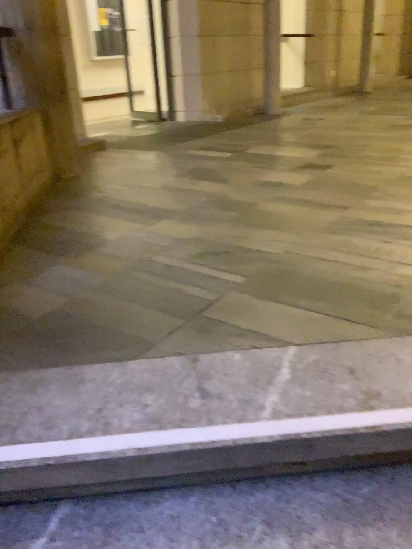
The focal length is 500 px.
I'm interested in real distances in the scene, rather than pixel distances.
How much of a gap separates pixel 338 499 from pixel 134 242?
145 centimetres

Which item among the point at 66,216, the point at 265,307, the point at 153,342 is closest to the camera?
the point at 153,342

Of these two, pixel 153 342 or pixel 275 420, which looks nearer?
pixel 275 420

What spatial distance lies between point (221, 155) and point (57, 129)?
1.27 meters

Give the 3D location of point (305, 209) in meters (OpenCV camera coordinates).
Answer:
(0.52, -0.34, 2.60)

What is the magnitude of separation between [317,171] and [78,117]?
7.50ft

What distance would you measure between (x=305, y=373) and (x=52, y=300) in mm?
931

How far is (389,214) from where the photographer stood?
97.4 inches

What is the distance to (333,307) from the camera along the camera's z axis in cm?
161

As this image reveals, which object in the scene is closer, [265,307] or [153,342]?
[153,342]

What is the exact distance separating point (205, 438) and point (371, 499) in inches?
15.6

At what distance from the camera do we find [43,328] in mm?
1585

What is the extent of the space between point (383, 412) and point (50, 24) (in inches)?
122

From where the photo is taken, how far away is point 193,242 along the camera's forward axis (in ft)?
7.29

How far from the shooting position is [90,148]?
13.9 ft

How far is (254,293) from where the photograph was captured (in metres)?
1.74

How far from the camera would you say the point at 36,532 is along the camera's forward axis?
109 cm

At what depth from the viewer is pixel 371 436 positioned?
1133mm

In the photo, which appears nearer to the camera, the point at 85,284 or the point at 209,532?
the point at 209,532

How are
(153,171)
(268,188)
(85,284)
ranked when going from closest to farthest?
(85,284)
(268,188)
(153,171)

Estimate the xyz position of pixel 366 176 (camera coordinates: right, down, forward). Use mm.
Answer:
(1020, -623, 3176)

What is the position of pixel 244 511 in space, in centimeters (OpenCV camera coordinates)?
(9, 52, 111)

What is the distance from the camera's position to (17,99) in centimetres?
316
